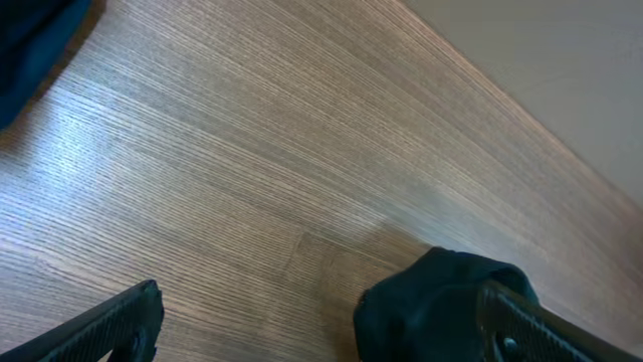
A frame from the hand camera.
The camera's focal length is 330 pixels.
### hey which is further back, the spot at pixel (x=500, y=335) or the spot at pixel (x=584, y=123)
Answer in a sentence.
Checking the spot at pixel (x=500, y=335) against the spot at pixel (x=584, y=123), the farther from the camera turns out to be the spot at pixel (x=584, y=123).

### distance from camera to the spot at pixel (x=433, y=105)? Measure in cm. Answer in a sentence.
Along the camera's viewing axis, the spot at pixel (x=433, y=105) is 37.6 centimeters out.

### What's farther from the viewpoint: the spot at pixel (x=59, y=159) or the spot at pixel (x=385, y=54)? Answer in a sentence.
Looking at the spot at pixel (x=59, y=159) and the spot at pixel (x=385, y=54), the one further back is the spot at pixel (x=385, y=54).

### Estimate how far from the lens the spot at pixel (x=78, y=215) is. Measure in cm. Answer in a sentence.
From where the picture was taken, the spot at pixel (x=78, y=215) is about 22.5 centimeters away.

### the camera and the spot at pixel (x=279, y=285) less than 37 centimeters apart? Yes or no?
yes

